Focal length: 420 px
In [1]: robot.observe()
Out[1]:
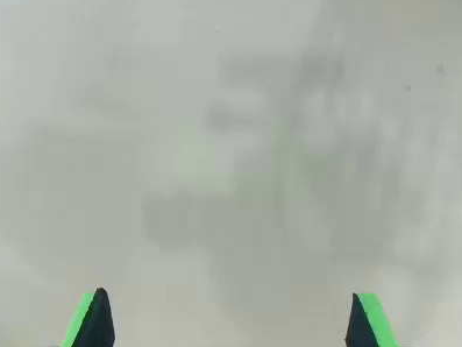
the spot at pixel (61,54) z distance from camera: 271 mm
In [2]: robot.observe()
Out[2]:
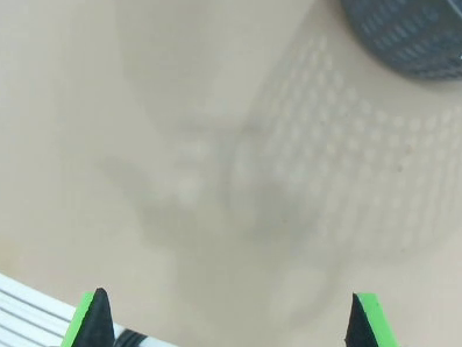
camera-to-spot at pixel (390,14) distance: 305 mm
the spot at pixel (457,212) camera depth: 425 mm
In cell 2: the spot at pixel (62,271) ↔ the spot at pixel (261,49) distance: 311 mm
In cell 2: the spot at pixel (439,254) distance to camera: 427 mm
